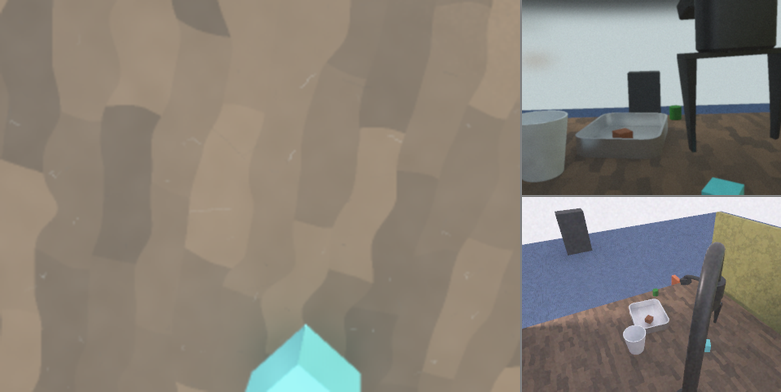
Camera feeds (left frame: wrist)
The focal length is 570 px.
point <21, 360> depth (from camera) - 0.270 m
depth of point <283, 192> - 0.233 m
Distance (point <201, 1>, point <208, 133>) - 0.046 m
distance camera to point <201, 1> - 0.222 m
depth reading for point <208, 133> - 0.233 m
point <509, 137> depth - 0.212 m
